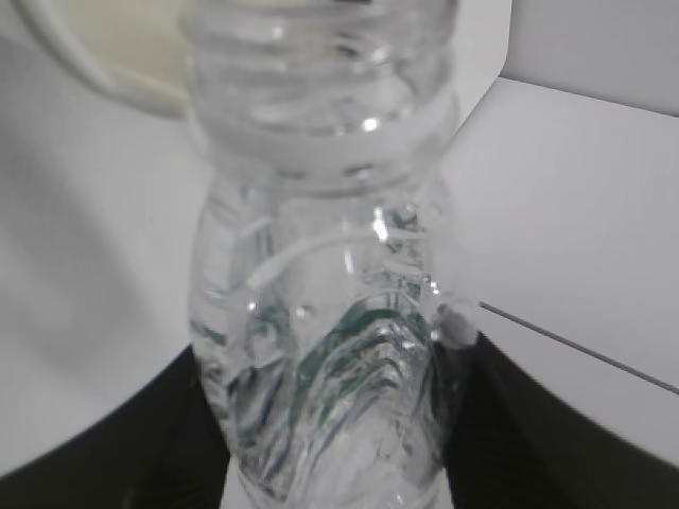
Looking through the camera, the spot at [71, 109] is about 27.0cm away.
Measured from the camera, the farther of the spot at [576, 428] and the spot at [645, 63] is the spot at [645, 63].
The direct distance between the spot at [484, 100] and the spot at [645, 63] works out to 20.4cm.
